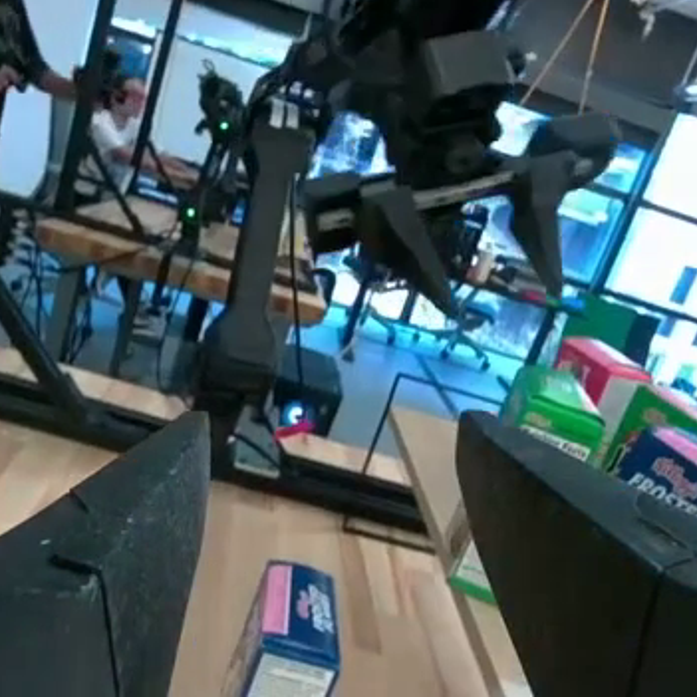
Input: my fingertips and the blue box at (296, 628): how far apart? (in mm) Tell me briefly.
Output: The gap is 256 mm.
